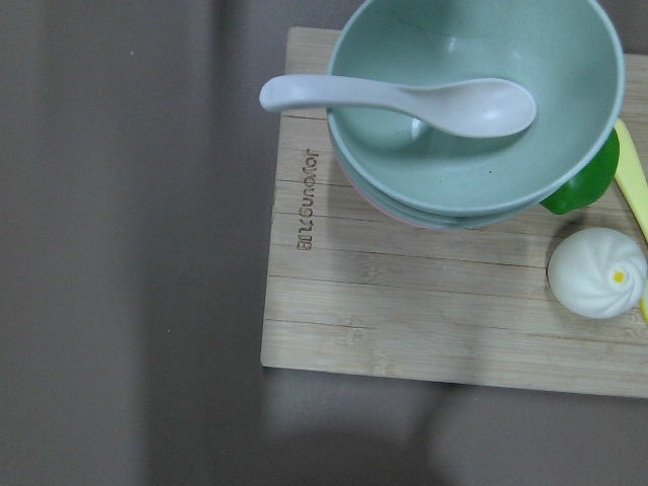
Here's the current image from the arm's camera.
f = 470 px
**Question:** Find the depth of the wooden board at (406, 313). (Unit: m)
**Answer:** approximately 0.327 metres

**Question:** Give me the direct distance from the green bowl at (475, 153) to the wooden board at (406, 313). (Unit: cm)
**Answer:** approximately 12.0 centimetres

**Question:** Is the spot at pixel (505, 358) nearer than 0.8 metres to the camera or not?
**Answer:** yes

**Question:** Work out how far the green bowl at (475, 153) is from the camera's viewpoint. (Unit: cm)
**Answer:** approximately 26.7 centimetres

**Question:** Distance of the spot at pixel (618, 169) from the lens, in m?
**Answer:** approximately 0.317 metres

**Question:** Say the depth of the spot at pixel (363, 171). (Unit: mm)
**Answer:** approximately 223 millimetres

